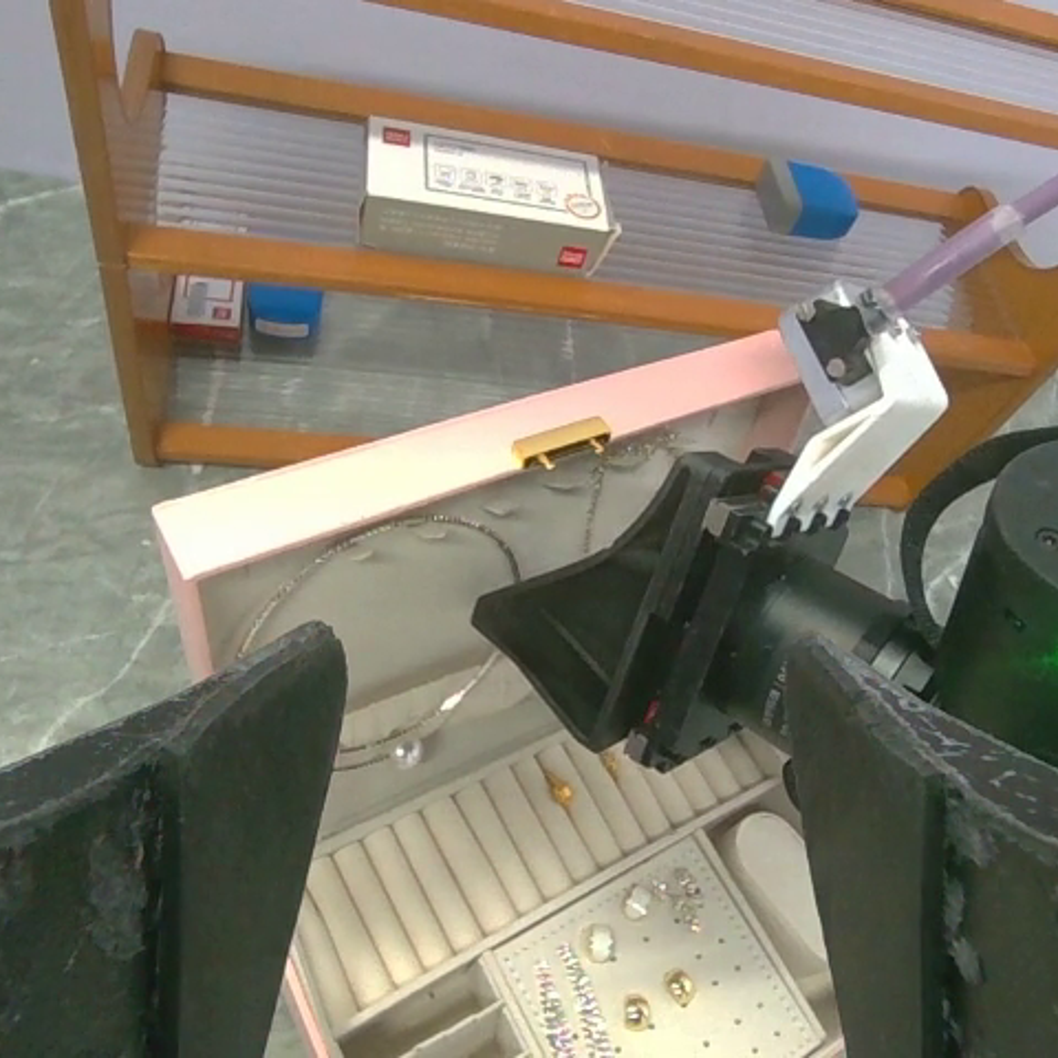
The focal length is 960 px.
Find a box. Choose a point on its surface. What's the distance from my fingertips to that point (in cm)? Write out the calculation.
Where the fingertips would meet: pixel (562, 646), depth ≈ 14.9 cm
Box: pixel (483, 199), depth ≈ 43.1 cm
Ahead = object depth - fingertip depth = 43.1 - 14.9 = 28.2 cm
Right of the fingertips ≈ -4.7 cm
Down from the fingertips ≈ -17.0 cm
Straight-line distance = sqrt(ahead^2 + right^2 + down^2) = sqrt(28.2^2 + (-4.7)^2 + (-17.0)^2) = 33.3 cm
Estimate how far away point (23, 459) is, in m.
0.503
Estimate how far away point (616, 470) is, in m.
0.344
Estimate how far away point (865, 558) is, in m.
0.636
